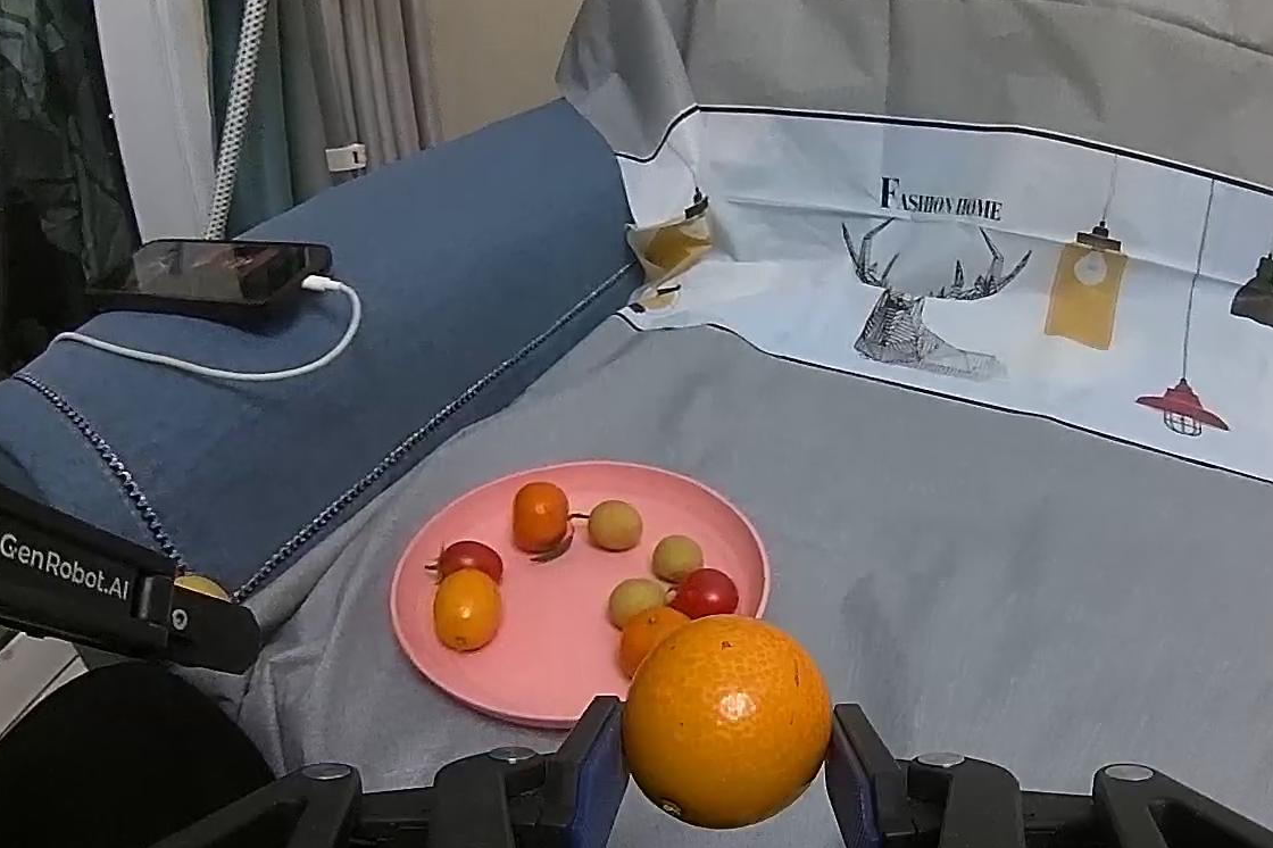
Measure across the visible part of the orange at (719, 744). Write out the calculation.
Actual size ~ 3.3 cm
Opposite edges: (696, 825), (756, 620)
Size in pixels = sqrt((756 - 696)**2 + (825 - 620)**2) = 214 px
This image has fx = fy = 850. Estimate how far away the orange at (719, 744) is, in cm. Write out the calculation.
Distance from the camera = focal length * actual size / size in pixels = 850 * 3.3 / 214 = 13.1 cm
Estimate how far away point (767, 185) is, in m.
0.752
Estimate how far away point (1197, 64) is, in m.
0.566
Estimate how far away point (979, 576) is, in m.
0.472
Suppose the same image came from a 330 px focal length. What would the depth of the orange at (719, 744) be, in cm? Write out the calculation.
Distance from the camera = focal length * actual size / size in pixels = 330 * 3.3 / 214 = 5.1 cm
